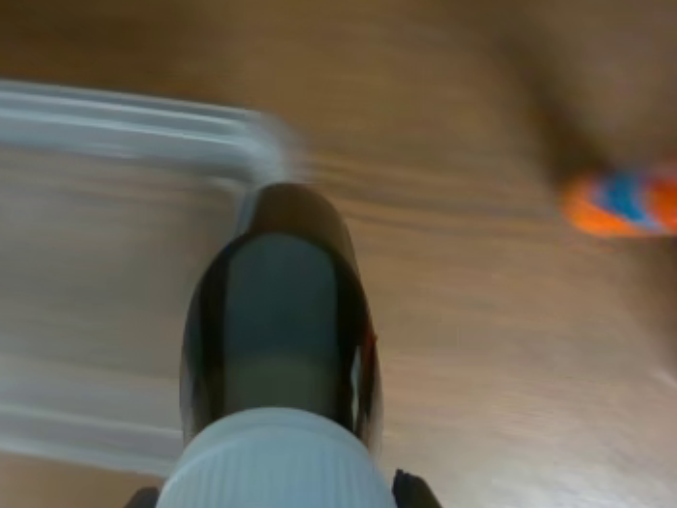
Where along the depth axis is pixel (294, 16), counting from the camera (millimetres)? Just the number.
Answer: 314
How far back from the lens is pixel (531, 310) (millimetres)? Just the number.
Answer: 322
What is the distance between the camera and pixel (101, 458) (millimetres)? Just the number.
Answer: 314
From where this photo was taken, how far away is pixel (581, 33) (millimetres)? Just the number.
Answer: 320
How far from the camera would you say pixel (421, 375) is (millimetres)? Just the number.
Answer: 320
